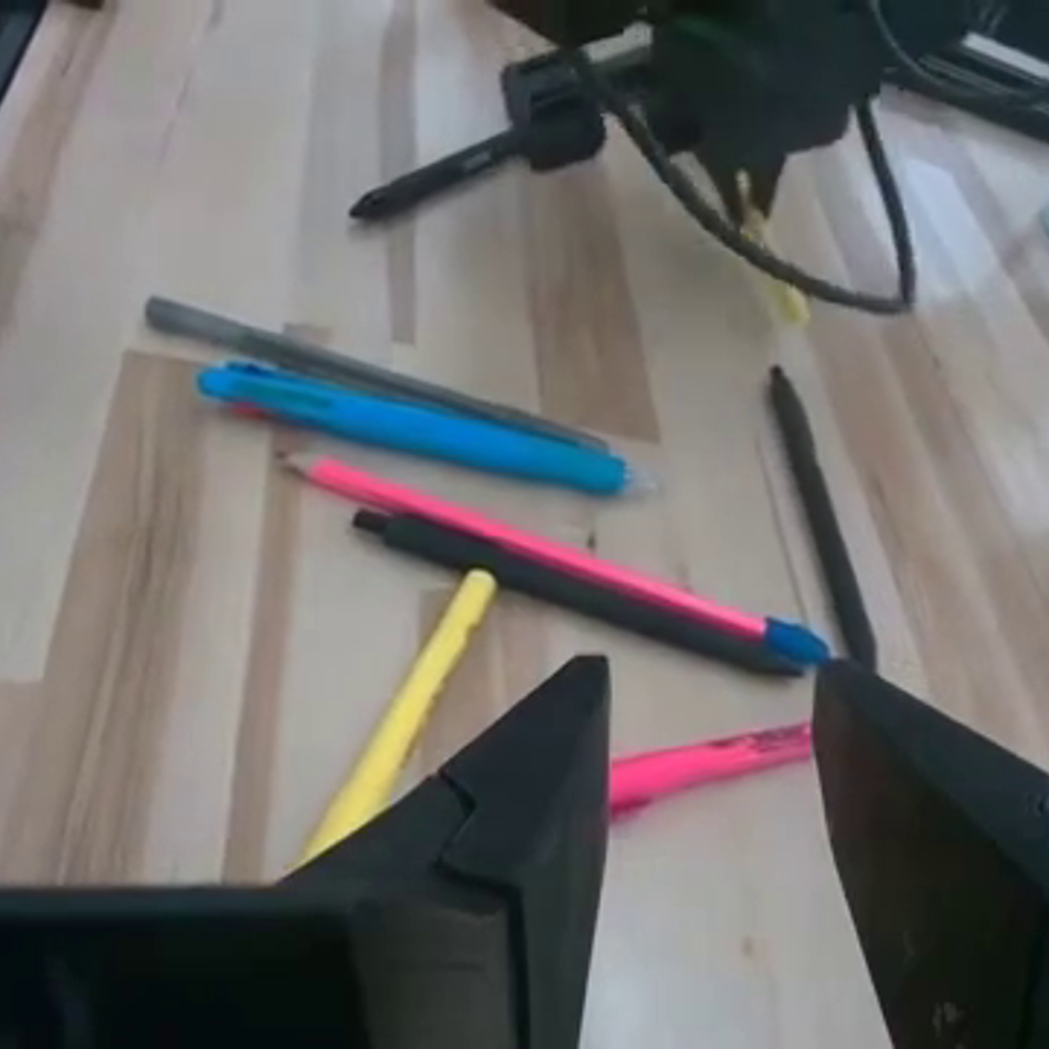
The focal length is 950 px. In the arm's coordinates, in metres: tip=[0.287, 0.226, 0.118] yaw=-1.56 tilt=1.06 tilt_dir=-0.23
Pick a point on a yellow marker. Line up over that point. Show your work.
Yellow marker: at (368, 776)
Going straight down, the gripper lands at: (430, 964)
Offset right in the image ≈ -0.021 m
Offset up in the image ≈ 0.039 m
Image right, in the arm's axes = (cos(yaw), sin(yaw)) = (cos(-1.56), sin(-1.56)) = (0.011, -1.000)
Image up, in the arm's axes = (-sin(yaw), cos(yaw)) = (1.000, 0.011)
Move = offset right · image right + offset up · image up = -0.021 · (0.011, -1.000) + 0.039 · (1.000, 0.011) = (0.039, 0.021) m
New position = tip + move = (0.287, 0.226) + (0.039, 0.021) = (0.326, 0.247) m
Length of the move = √(0.039² + 0.021²) = 0.044 m
Lined up already (within 0.02 m)? 0.044 ≥ 0.02, so no
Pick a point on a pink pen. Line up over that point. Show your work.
Pink pen: at (654, 773)
Going straight down, the gripper lands at: (430, 964)
Offset right in the image ≈ 0.054 m
Offset up in the image ≈ 0.052 m
Image right, in the arm's axes = (cos(yaw), sin(yaw)) = (cos(-1.56), sin(-1.56)) = (0.011, -1.000)
Image up, in the arm's axes = (-sin(yaw), cos(yaw)) = (1.000, 0.011)
Move = offset right · image right + offset up · image up = 0.054 · (0.011, -1.000) + 0.052 · (1.000, 0.011) = (0.053, -0.053) m
New position = tip + move = (0.287, 0.226) + (0.053, -0.053) = (0.340, 0.173) m
Length of the move = √(0.053² + (-0.053)²) = 0.075 m
Lined up already (within 0.02 m)? 0.075 ≥ 0.02, so no
